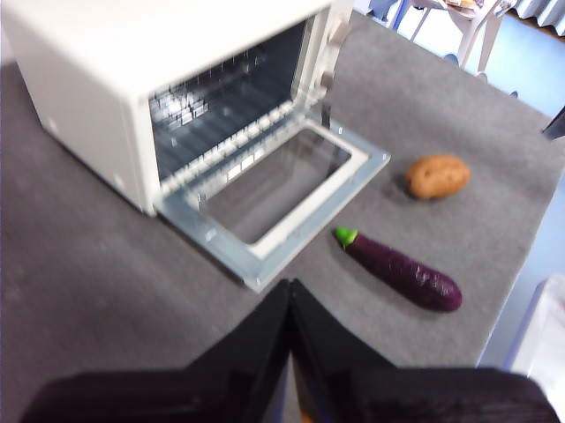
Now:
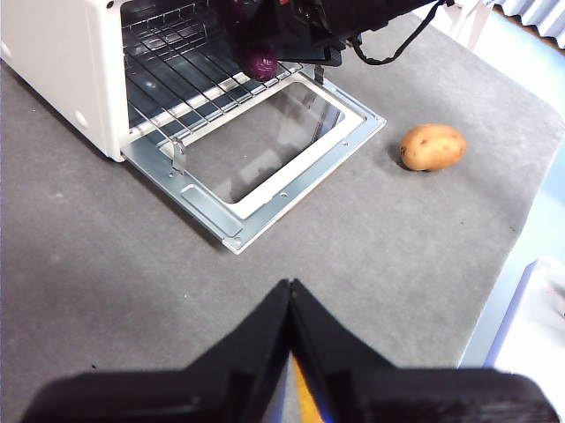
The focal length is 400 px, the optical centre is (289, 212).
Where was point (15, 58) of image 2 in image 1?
[61, 133]
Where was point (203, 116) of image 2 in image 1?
[222, 167]
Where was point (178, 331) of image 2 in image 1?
hidden
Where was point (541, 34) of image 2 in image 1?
[559, 34]
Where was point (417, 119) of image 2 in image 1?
[422, 148]
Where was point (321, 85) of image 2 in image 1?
[328, 129]
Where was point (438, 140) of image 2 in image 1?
[441, 171]
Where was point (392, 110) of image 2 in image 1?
[398, 141]
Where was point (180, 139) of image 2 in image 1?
[203, 190]
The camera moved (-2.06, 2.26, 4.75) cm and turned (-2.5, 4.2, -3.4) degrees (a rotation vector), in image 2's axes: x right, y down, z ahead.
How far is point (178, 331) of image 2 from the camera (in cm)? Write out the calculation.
Match in image 1: hidden, so can't triangulate
Estimated depth ≈ 36.0 cm
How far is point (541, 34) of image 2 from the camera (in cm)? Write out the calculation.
Match in image 1: (559, 34)
Lens distortion: small
With the camera's turn undone = (559, 34) rotated by (2.5, -4.2, 3.4) degrees = (533, 37)
Shift in x = 533 - 541 = -8 px, too small to triangulate
Estimated depth ≈ 281.8 cm
